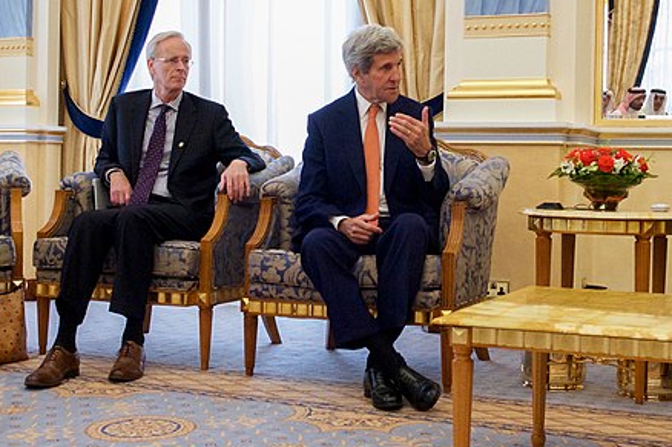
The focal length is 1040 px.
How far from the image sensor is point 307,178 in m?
3.95

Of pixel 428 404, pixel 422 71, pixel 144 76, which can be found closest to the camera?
pixel 428 404

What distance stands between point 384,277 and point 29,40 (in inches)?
139

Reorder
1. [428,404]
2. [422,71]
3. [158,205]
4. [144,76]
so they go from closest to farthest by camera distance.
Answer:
[428,404]
[158,205]
[422,71]
[144,76]

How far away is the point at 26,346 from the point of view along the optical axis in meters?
4.51

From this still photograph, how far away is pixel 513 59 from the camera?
4861 millimetres

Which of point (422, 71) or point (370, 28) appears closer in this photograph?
point (370, 28)

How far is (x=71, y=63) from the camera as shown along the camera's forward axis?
6355 millimetres

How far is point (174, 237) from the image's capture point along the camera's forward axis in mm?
4155

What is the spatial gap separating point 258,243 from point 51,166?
109 inches

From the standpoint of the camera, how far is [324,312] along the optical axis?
148 inches

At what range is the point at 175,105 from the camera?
4415mm

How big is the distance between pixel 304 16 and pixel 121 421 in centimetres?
332

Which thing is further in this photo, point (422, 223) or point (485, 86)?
point (485, 86)

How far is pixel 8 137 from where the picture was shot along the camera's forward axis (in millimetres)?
6236

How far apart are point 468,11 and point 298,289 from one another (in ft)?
6.03

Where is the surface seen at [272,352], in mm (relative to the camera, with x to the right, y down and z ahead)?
(-273, 555, 4558)

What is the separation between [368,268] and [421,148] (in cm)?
47

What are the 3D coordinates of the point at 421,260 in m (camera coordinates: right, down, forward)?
(0.29, 0.13, 3.60)

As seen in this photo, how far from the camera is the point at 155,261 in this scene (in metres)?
4.06

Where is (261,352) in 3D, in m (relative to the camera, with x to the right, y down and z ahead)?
(-0.32, 0.56, 4.56)

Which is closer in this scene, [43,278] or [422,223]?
[422,223]

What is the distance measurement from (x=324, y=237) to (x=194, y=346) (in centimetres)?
126
